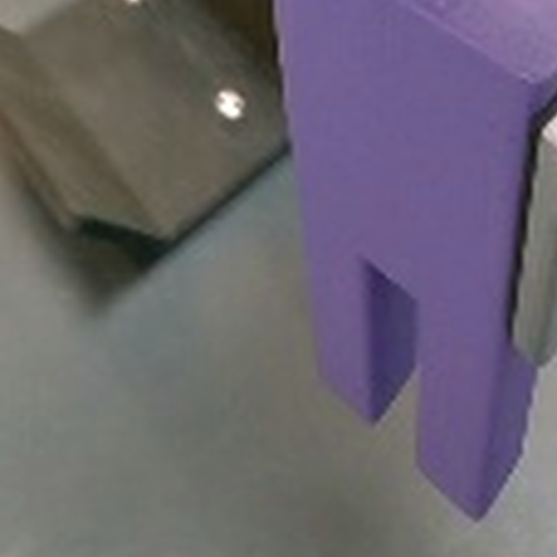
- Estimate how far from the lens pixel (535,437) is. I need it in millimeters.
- about 236 mm
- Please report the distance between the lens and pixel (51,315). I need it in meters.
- about 0.286 m
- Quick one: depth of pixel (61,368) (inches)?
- about 10.8 in
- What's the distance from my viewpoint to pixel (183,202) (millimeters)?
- about 294 mm
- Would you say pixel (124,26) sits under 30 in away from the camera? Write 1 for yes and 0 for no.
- 1
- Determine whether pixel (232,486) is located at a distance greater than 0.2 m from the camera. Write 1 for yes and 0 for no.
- 1
